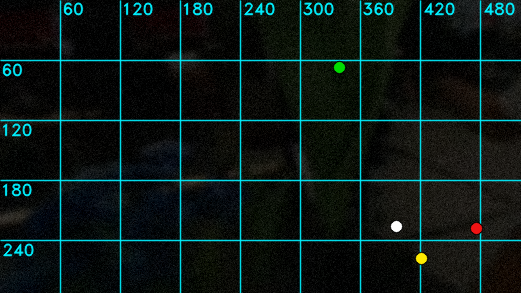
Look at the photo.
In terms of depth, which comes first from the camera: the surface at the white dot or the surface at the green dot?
the surface at the green dot
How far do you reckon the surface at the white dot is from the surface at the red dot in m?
0.50 meters
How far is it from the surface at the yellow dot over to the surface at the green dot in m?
2.16 meters
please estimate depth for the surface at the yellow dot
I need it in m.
1.95 meters
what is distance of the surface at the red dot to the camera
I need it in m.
2.17 meters
